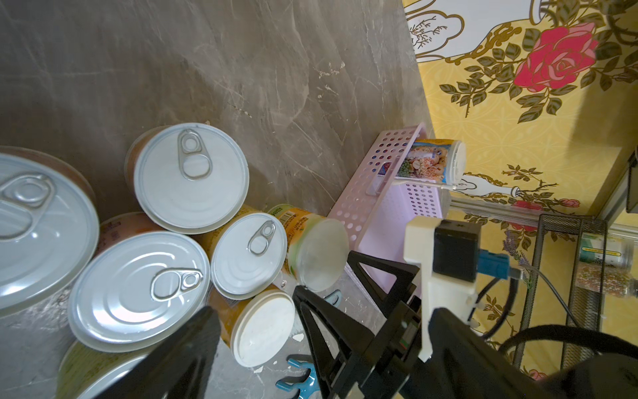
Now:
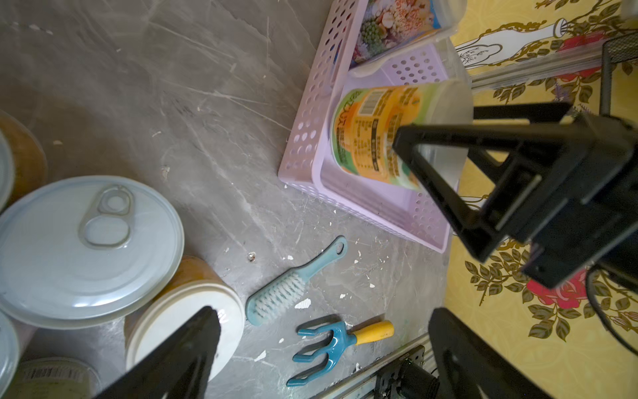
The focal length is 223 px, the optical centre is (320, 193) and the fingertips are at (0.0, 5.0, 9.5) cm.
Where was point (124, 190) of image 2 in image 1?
[273, 224]
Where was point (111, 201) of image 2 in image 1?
[266, 229]
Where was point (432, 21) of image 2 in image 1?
[442, 178]
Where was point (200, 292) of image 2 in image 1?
[280, 298]
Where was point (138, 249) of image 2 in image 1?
[266, 258]
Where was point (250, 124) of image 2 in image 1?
[315, 191]
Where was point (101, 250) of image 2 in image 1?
[252, 256]
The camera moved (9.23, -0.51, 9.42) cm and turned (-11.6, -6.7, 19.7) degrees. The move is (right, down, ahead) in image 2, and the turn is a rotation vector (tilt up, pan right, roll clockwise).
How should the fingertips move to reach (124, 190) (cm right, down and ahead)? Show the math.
Match in image 1: (273, 224)
Lens distortion: small
With the camera's turn undone = (273, 224) rotated by (11.6, 6.7, -19.7) degrees = (305, 189)
Shift in x = 305 - 124 = 181 px
Pixels from centre = 305 - 320 = -15 px
Depth = (focal length * move right - pixels from centre * move ahead) / shift = (223 * 9.23 - (-15) * 9.42) / 181 = (2058.29 - (-141.3)) / 181 = 2199.59 / 181 = 12.2 cm
Right of the camera = (x - centre x) * depth / focal length = (124 - 320) * 12.2 / 223 = -10.7 cm
Down from the camera = (y - centre y) * depth / focal length = (190 - 193) * 12.2 / 223 = -0.2 cm
From the fingertips = (right, down, depth) - fingertips = (-10.7, -0.2, 12.2) - (0.0, 5.0, 9.5) = (-10.7, -5.2, 2.7) cm
Between the fingers? no
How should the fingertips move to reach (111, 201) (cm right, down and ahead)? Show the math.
Match in image 1: (266, 229)
Lens distortion: small
With the camera's turn undone = (266, 229) rotated by (11.6, 6.7, -19.7) degrees = (300, 195)
Shift in x = 300 - 111 = 189 px
Pixels from centre = 300 - 320 = -20 px
Depth = (focal length * move right - pixels from centre * move ahead) / shift = (223 * 9.23 - (-20) * 9.42) / 189 = (2058.29 - (-188.4)) / 189 = 2246.69 / 189 = 11.9 cm
Right of the camera = (x - centre x) * depth / focal length = (111 - 320) * 11.9 / 223 = -11.2 cm
Down from the camera = (y - centre y) * depth / focal length = (201 - 193) * 11.9 / 223 = 0.4 cm
From the fingertips = (right, down, depth) - fingertips = (-11.2, 0.4, 11.9) - (0.0, 5.0, 9.5) = (-11.2, -4.6, 2.4) cm
Between the fingers? no
